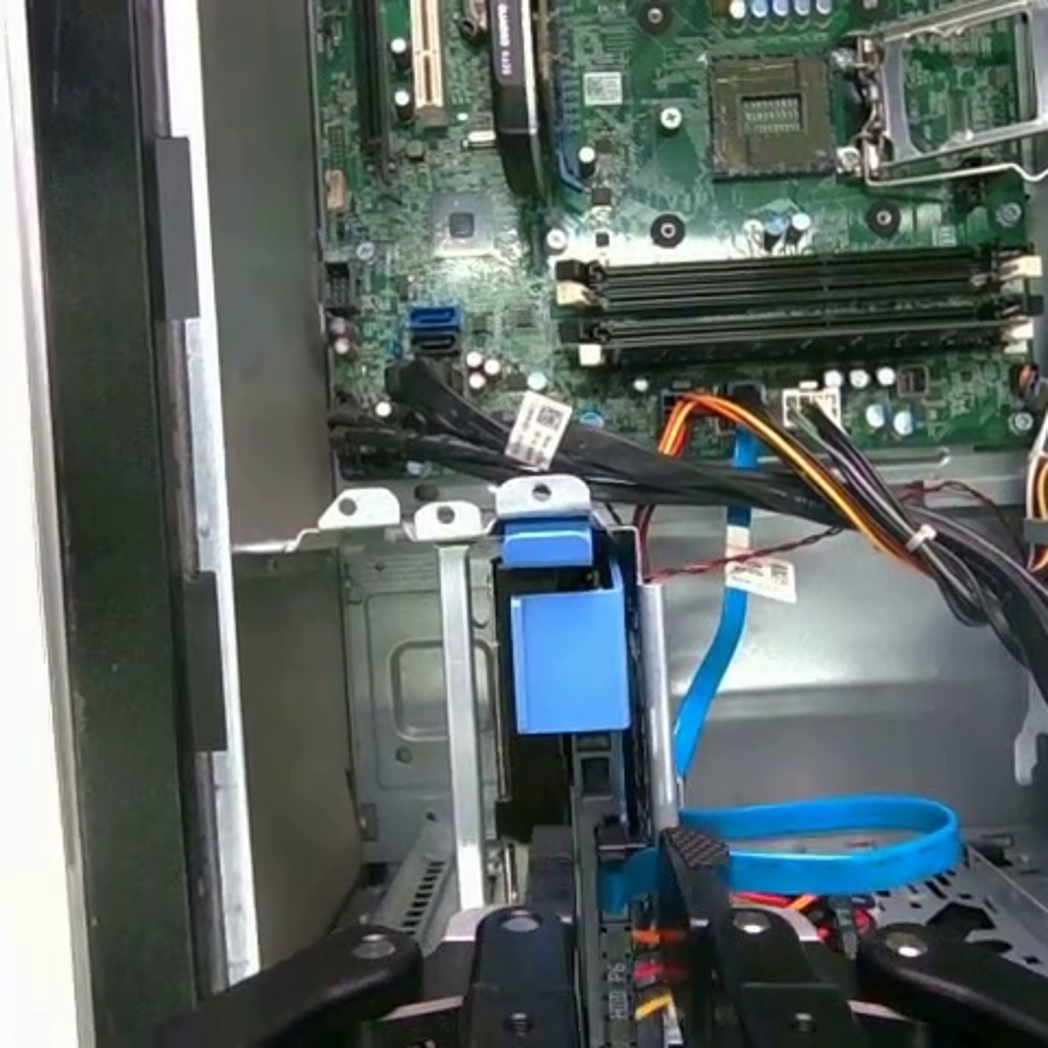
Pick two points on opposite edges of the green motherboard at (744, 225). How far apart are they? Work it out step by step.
Real size: about 24.4 cm
Edge pixels: (326, 225), (1025, 225)
Apparent size = 1025 - 326 = 699 px
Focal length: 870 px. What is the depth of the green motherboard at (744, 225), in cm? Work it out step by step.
Distance from the camera = focal length * real size / apparent size = 870 * 24.4 / 699 = 30.4 cm
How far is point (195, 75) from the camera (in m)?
0.153
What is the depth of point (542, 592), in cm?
16.3
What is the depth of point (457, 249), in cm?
30.2
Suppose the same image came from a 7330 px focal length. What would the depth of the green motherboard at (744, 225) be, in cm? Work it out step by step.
Distance from the camera = focal length * real size / apparent size = 7330 * 24.4 / 699 = 255.9 cm
